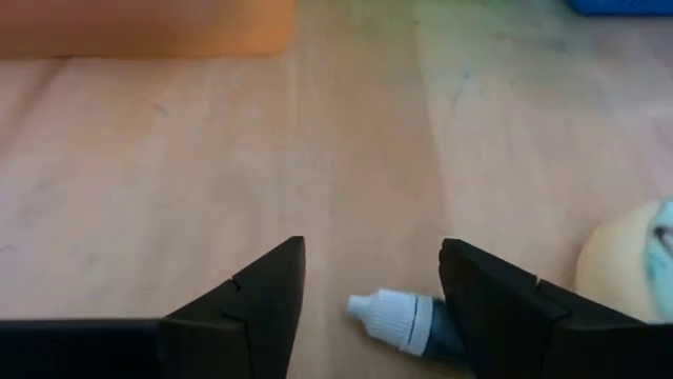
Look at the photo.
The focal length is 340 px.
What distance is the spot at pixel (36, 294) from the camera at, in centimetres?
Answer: 11.3 cm
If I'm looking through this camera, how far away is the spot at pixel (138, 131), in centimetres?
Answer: 15.3 cm
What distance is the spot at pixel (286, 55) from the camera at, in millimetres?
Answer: 186 mm
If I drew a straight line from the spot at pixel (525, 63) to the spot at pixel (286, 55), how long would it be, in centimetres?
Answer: 13.4 cm
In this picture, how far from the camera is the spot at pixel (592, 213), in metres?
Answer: 0.137 m
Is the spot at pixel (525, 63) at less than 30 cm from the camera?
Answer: Yes
